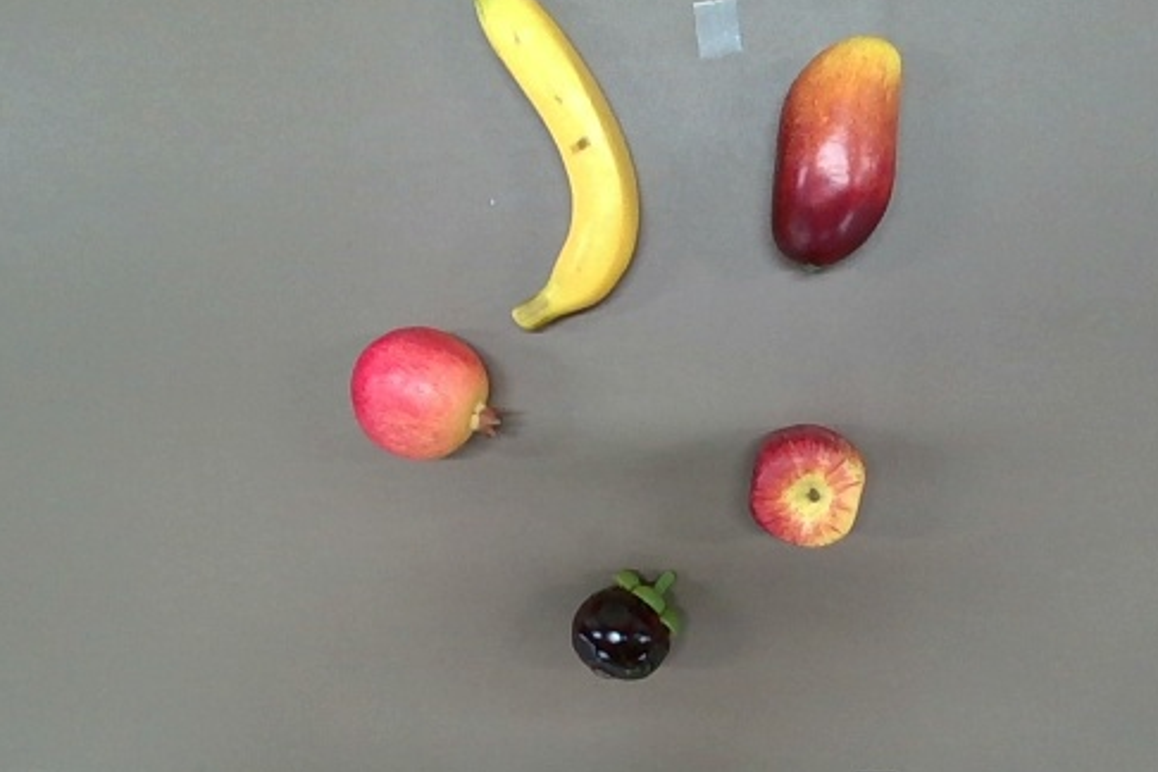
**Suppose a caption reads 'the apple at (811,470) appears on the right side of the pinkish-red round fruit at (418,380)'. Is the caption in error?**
no

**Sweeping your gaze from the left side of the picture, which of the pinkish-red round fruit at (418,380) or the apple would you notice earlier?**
the pinkish-red round fruit

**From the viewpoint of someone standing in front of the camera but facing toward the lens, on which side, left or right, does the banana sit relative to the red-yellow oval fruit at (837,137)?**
right

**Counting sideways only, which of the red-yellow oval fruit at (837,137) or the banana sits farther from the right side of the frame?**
the banana

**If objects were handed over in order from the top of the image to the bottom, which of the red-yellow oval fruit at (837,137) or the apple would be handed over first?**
the red-yellow oval fruit

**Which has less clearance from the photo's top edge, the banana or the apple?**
the banana

